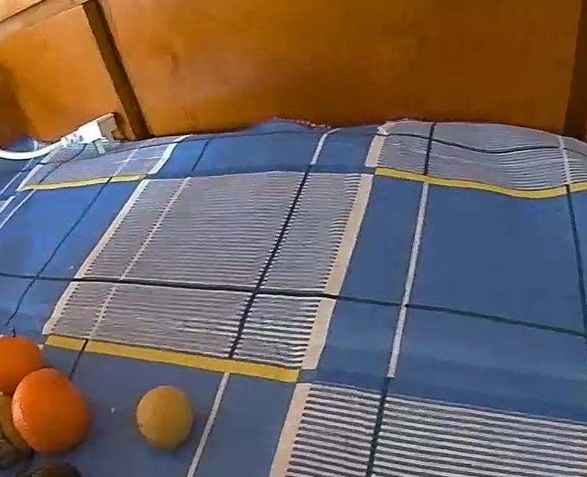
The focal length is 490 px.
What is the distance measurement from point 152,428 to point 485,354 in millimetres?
155

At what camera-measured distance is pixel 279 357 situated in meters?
0.231

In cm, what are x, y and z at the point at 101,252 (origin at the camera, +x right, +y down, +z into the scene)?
(-13.3, 0.3, 32.6)

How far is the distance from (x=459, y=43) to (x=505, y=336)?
0.234 meters

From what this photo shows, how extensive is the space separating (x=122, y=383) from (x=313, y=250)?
128mm

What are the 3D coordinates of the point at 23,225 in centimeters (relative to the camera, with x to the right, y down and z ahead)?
(-23.3, -2.7, 38.5)

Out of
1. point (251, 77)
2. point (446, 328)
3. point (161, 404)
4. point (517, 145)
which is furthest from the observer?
point (251, 77)

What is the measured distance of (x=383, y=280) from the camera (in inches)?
10.03

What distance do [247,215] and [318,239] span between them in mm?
55

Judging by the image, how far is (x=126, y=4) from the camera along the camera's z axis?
382mm

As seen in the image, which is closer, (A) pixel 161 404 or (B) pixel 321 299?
(A) pixel 161 404

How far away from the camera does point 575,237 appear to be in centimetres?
25.3

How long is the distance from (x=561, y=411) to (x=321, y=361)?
0.113 metres

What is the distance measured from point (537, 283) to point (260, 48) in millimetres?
281

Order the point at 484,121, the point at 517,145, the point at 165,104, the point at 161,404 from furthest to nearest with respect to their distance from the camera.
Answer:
1. the point at 165,104
2. the point at 484,121
3. the point at 517,145
4. the point at 161,404

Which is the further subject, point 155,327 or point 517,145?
point 517,145

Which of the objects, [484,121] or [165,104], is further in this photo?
[165,104]

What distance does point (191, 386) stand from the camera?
22.9 cm

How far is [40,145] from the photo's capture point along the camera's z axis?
50.8cm

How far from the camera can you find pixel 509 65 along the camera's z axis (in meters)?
0.336

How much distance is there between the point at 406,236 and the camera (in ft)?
0.909

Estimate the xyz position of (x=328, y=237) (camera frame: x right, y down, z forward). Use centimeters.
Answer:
(2.0, -0.1, 28.7)

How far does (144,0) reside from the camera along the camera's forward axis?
37.7 centimetres
